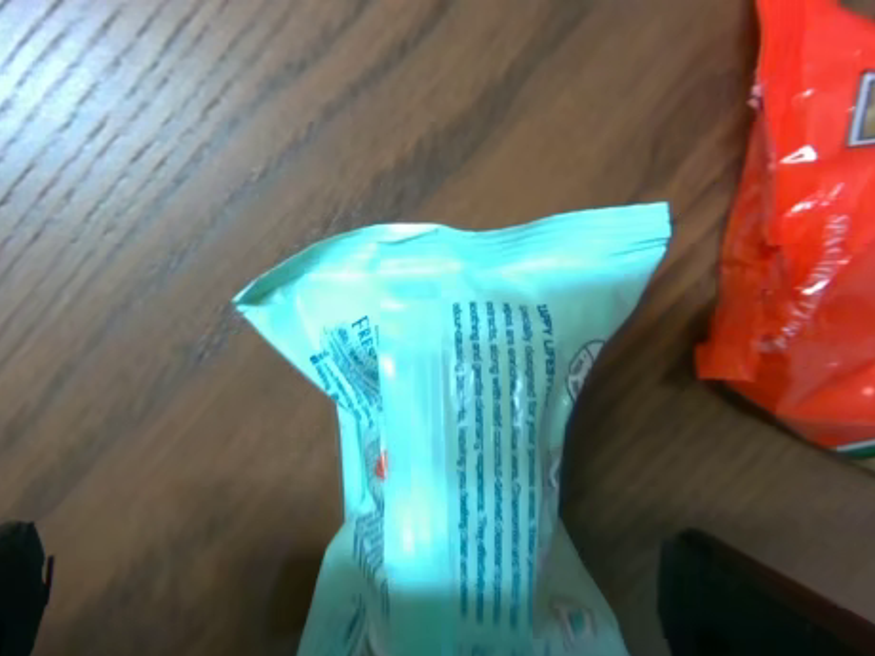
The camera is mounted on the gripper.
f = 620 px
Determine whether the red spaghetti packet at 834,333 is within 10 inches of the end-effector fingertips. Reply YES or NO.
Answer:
YES
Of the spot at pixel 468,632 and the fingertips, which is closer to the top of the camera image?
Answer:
the fingertips
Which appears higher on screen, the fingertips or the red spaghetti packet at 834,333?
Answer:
the red spaghetti packet at 834,333
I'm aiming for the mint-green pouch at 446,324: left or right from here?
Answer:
right
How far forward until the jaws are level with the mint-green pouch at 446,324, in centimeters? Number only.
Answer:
3.1
